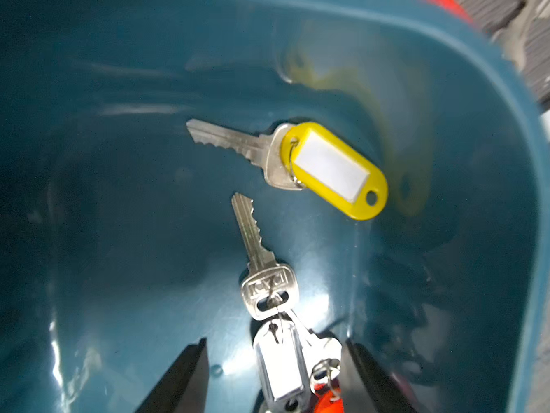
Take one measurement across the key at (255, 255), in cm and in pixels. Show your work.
True size ≈ 5.2 cm
Opposite edges: (232, 196), (278, 312)
Size in the image = sqrt((278 - 232)^2 + (312 - 196)^2) = 125 px
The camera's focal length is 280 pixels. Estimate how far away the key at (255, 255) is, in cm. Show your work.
Depth = focal length * true size / size in the image = 280 * 5.2 / 125 = 11.6 cm
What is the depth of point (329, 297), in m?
0.131
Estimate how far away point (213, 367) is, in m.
0.127
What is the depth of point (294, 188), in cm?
11.5
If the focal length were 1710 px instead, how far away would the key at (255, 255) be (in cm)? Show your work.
Depth = focal length * true size / size in the image = 1710 * 5.2 / 125 = 71.1 cm
